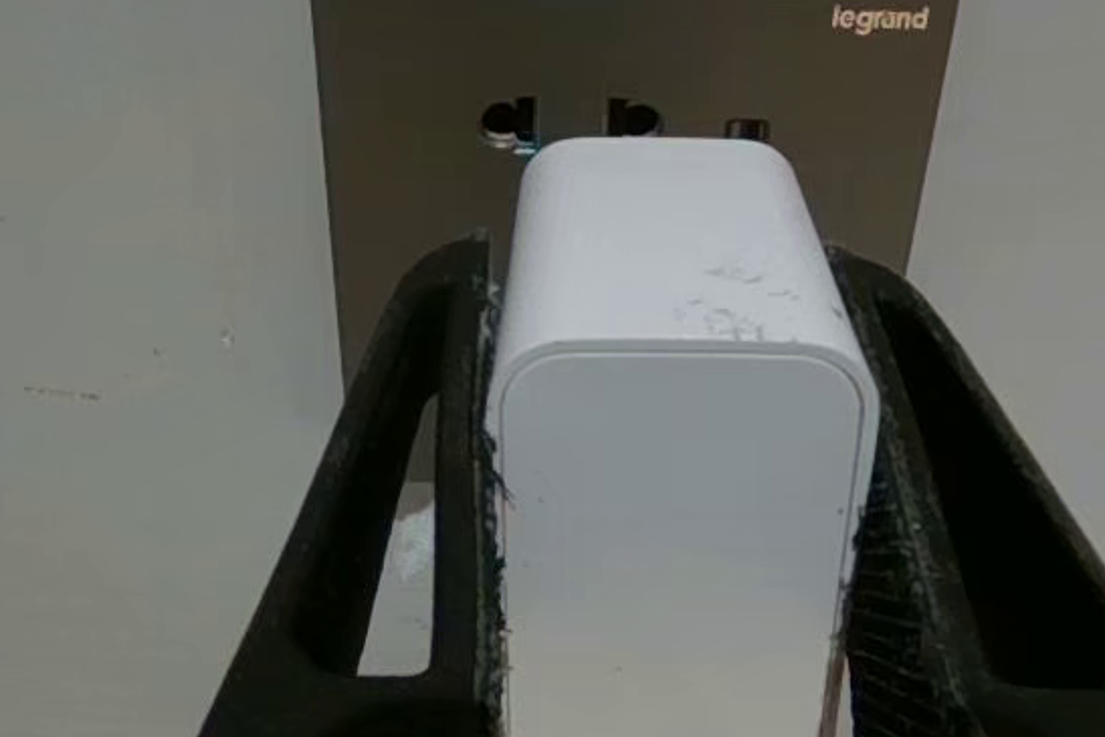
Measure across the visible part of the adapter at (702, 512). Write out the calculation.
Physical span ≈ 2.5 cm
Edge pixels: (498, 498), (859, 524)
Span in pixels = √((859 - 498)² + (524 - 498)²) = 362 px
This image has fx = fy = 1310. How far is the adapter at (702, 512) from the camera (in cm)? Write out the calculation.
Depth = focal length · physical span / span in pixels = 1310 · 2.5 / 362 = 9.0 cm
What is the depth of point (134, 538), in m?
0.212
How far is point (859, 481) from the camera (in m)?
0.088
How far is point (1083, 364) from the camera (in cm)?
19.9
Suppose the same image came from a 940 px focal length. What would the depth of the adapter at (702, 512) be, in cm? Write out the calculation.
Depth = focal length · physical span / span in pixels = 940 · 2.5 / 362 = 6.5 cm
